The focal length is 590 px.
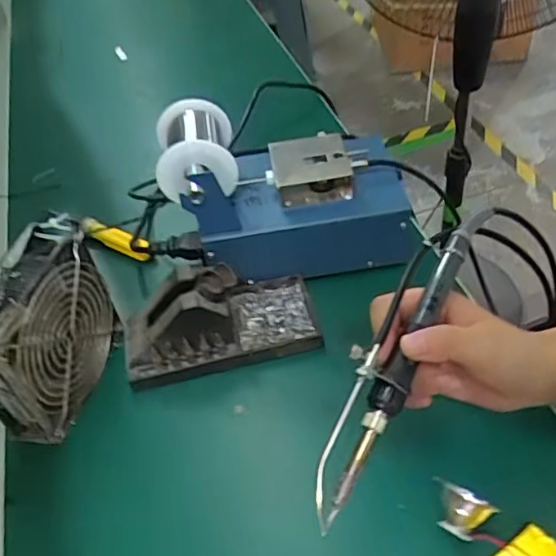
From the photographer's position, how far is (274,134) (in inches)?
29.33

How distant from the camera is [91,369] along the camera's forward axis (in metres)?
0.477

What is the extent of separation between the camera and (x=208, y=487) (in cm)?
45.1

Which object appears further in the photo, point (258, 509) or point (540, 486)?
point (258, 509)

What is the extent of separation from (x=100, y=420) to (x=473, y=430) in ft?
0.930

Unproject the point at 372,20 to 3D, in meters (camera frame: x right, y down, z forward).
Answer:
(0.310, -0.846, 1.941)

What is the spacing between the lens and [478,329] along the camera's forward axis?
1.108 feet

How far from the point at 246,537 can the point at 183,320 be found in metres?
0.162

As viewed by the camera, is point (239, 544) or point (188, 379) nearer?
point (239, 544)

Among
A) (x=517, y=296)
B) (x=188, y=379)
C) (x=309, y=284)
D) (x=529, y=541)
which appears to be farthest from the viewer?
(x=517, y=296)

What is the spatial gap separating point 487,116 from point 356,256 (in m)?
1.330

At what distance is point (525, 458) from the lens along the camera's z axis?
39.9 cm

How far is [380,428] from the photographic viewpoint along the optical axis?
12.46 inches

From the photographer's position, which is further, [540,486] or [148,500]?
[148,500]

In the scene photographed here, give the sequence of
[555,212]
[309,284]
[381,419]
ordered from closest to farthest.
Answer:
[381,419] < [309,284] < [555,212]

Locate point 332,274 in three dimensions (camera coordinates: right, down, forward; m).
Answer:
(0.049, -0.003, 0.534)

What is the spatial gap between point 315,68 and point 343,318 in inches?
59.63

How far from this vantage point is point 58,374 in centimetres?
43.7

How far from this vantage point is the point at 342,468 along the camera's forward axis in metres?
0.308

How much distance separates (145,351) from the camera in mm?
461

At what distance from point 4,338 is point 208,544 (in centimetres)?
20.1

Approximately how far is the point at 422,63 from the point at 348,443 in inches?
68.74

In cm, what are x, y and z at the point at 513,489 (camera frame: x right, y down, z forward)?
(15.4, 13.8, 38.7)
